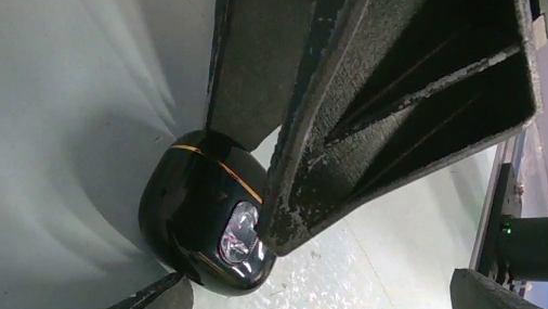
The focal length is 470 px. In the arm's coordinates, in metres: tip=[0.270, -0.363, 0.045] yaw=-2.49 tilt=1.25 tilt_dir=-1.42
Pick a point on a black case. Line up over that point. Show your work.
Black case: pixel (203, 205)
Where the gripper would land: (229, 281)
Gap right in the picture ≈ -0.032 m
Gap up in the picture ≈ 0.022 m
Picture right, in the arm's axes = (cos(yaw), sin(yaw)) = (cos(-2.49), sin(-2.49)) = (-0.795, -0.606)
Picture up, in the arm's axes = (-sin(yaw), cos(yaw)) = (0.606, -0.795)
Move = gap right × picture right + gap up × picture up = -0.032 × (-0.795, -0.606) + 0.022 × (0.606, -0.795) = (0.039, 0.002) m
Goal = tip + move = (0.270, -0.363) + (0.039, 0.002) = (0.309, -0.361) m
Distance to move = √(0.039² + 0.002²) = 0.039 m
Lined up already (within 0.02 m)? 0.039 ≥ 0.02, so no
